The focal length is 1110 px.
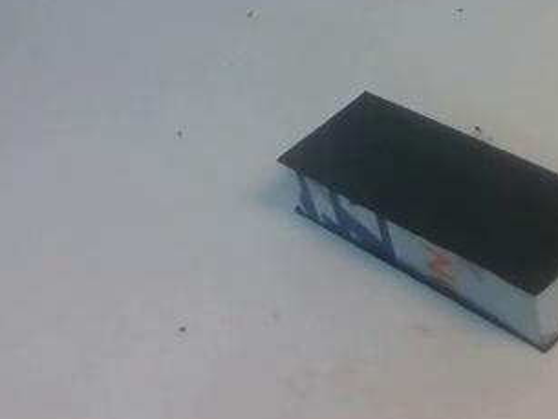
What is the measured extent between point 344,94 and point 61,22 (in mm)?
254

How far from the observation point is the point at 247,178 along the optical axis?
0.630m

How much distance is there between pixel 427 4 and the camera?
0.715m

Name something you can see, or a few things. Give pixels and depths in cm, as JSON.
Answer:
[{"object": "case", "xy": [458, 211], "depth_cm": 50.5}]

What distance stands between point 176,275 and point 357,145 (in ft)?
0.380

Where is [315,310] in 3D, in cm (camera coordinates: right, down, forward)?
(1.8, 4.8, 53.5)

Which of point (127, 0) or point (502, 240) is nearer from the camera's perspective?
point (502, 240)

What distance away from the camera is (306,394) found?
1.637 feet

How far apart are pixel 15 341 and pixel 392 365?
20.1cm

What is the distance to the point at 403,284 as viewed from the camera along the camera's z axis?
0.531m

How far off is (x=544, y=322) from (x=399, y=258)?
0.086m

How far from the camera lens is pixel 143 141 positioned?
2.246 feet

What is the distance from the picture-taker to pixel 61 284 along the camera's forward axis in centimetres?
60.4

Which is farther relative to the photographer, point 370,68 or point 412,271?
point 370,68

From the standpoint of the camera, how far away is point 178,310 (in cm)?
56.4

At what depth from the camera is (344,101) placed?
0.661 meters

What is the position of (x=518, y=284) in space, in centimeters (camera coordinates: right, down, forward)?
(10.1, 3.2, 46.3)
